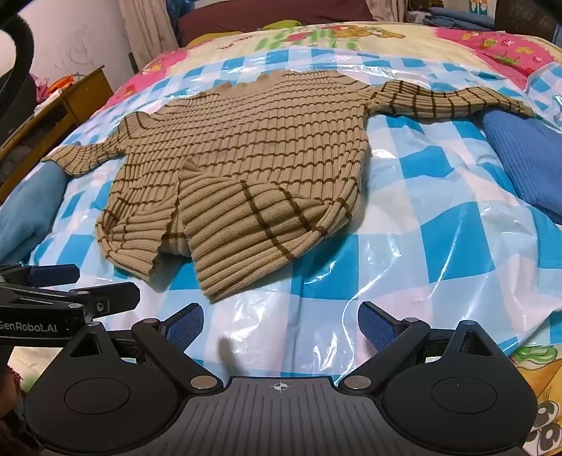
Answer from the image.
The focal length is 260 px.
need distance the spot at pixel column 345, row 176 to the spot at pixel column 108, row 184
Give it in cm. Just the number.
34.2
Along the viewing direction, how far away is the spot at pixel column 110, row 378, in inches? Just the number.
1.9
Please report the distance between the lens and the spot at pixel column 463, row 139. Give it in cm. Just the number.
25.1
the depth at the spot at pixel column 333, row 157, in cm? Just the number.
25.0
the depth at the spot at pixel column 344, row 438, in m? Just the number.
0.039
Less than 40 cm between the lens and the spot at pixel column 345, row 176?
Yes
